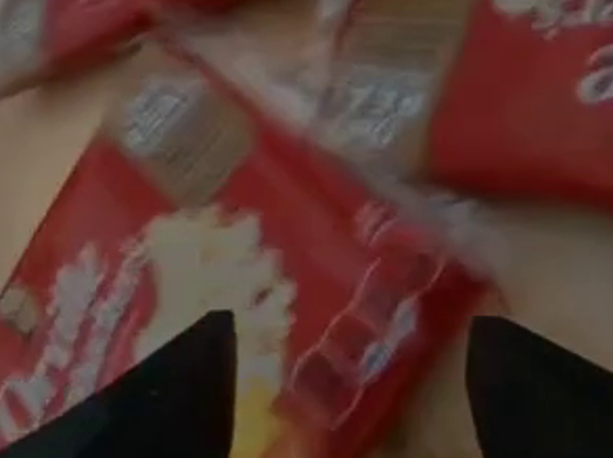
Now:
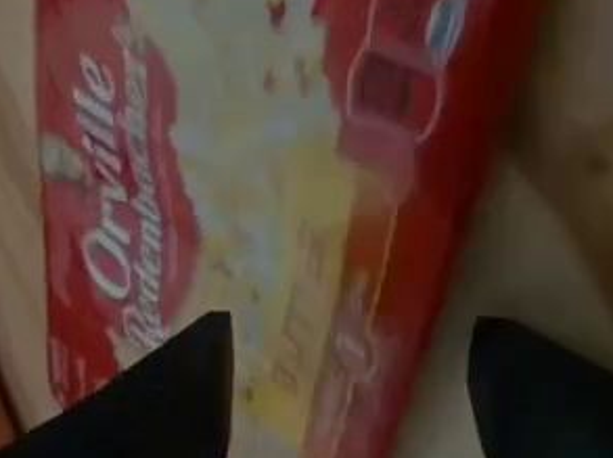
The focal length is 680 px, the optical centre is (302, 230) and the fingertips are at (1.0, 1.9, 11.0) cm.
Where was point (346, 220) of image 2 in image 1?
out of view
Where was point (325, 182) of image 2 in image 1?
[251, 429]
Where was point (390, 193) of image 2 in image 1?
[294, 451]
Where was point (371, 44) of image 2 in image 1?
[320, 349]
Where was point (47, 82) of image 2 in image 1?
[38, 248]
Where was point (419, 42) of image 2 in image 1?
[353, 363]
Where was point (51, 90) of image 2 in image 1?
[38, 256]
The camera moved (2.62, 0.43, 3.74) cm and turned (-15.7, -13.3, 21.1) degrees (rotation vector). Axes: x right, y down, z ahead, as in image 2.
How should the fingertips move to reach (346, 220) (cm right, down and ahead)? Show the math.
Same point in image 1: out of view, so can't triangulate
Depth by eye ~ 10.7 cm
Right of the camera = (x - centre x) * depth / focal length = (346 - 302) * 10.7 / 680 = 0.7 cm
Down from the camera = (y - centre y) * depth / focal length = (220 - 230) * 10.7 / 680 = -0.2 cm
Offset = (right, down, depth) - fingertips = (0.7, -0.2, 10.7) - (1.0, 1.9, 11.0) = (-0.3, -2.1, -0.3) cm
Is that point where the fingertips would close? no
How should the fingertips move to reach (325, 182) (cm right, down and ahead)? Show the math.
Same point in image 1: (251, 429)
Lens distortion: small
With the camera's turn undone = (251, 429) rotated by (15.7, 13.3, -21.1) degrees = (446, 218)
Disparity in x = 446 - 325 = 121 px
Pixels from centre = 446 - 302 = 144 px
Depth = (focal length * move right - pixels from centre * move ahead) / disparity = (680 * 2.62 - 144 * 3.74) / 121 = (1781.6 - 538.56) / 121 = 1243.04 / 121 = 10.3 cm
Right of the camera = (x - centre x) * depth / focal length = (325 - 302) * 10.3 / 680 = 0.3 cm
Down from the camera = (y - centre y) * depth / focal length = (182 - 230) * 10.3 / 680 = -0.7 cm
Offset = (right, down, depth) - fingertips = (0.3, -0.7, 10.3) - (1.0, 1.9, 11.0) = (-0.7, -2.6, -0.7) cm
Is that point where the fingertips would close? no
